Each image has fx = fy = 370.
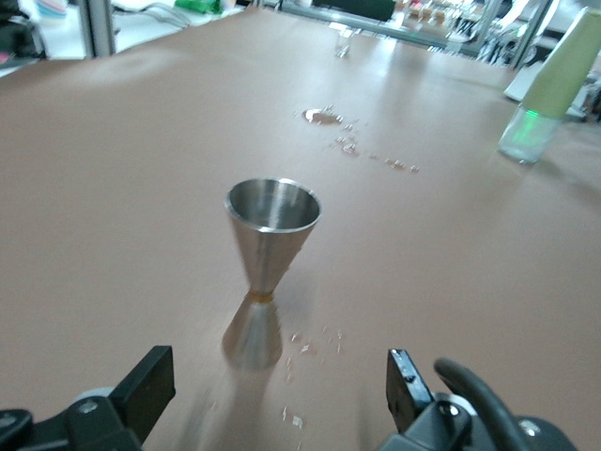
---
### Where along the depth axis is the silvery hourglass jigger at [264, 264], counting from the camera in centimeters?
18.1 centimetres

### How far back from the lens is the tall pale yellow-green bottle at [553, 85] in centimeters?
57.8 centimetres

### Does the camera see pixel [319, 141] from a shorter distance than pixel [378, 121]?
yes

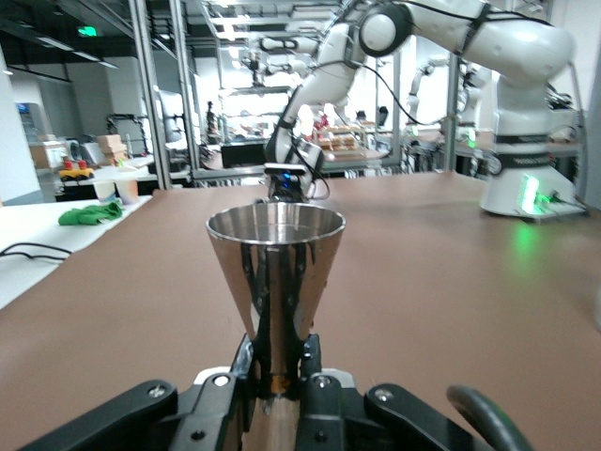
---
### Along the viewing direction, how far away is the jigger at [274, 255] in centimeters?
10.6 centimetres

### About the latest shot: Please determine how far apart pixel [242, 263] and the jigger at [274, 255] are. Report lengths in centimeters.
1.1 centimetres

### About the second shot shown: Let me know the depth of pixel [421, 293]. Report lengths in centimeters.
52.5 centimetres

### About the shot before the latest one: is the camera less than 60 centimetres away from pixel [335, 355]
yes

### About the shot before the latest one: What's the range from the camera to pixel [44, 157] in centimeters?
38.1 centimetres

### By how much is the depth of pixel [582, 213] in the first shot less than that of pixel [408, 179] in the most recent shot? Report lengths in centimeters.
87.2 centimetres

